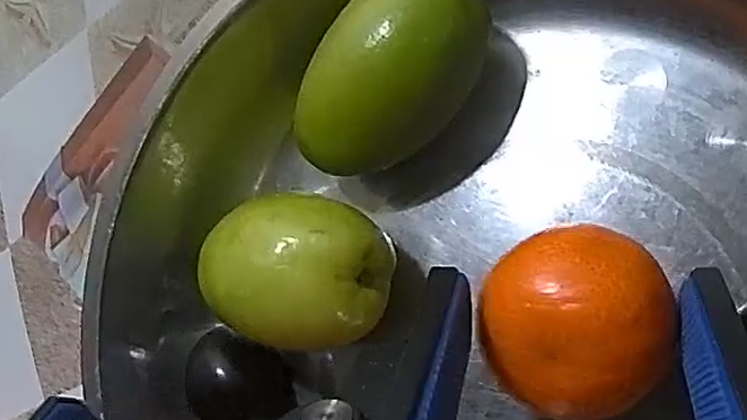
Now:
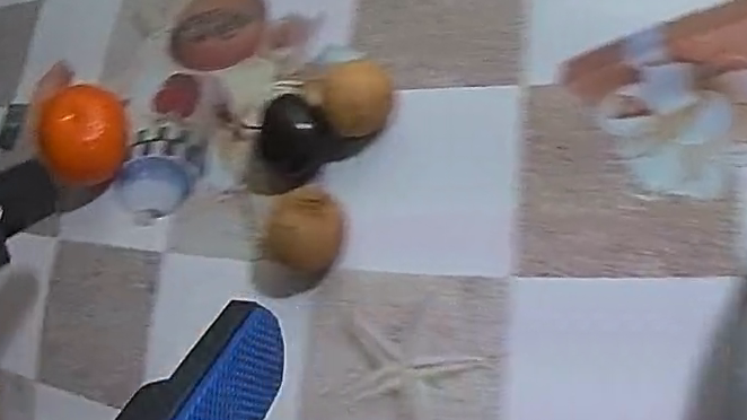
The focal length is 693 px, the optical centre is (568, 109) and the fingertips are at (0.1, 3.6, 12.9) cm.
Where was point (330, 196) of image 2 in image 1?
out of view
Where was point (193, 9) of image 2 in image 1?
out of view
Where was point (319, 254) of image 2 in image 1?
out of view
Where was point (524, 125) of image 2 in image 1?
[16, 279]
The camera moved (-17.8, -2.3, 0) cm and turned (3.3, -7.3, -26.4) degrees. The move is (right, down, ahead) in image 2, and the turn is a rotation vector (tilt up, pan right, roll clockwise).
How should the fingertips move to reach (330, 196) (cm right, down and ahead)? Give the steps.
Match in image 1: out of view, so can't triangulate
Depth by eye ≈ 21.9 cm
Right of the camera ≈ -7.9 cm
Down from the camera ≈ 2.9 cm
From the fingertips = (right, down, depth) - fingertips = (-7.9, 2.9, 21.9) - (0.1, 3.6, 12.9) = (-8.0, -0.7, 9.0) cm
Between the fingers? no
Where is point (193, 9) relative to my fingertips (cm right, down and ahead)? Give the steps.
Match in image 1: out of view, so can't triangulate
Depth by eye ≈ 26.4 cm
Right of the camera ≈ -16.1 cm
Down from the camera ≈ -4.3 cm
From the fingertips = (right, down, depth) - fingertips = (-16.1, -4.3, 26.4) - (0.1, 3.6, 12.9) = (-16.2, -7.9, 13.5) cm
Between the fingers? no
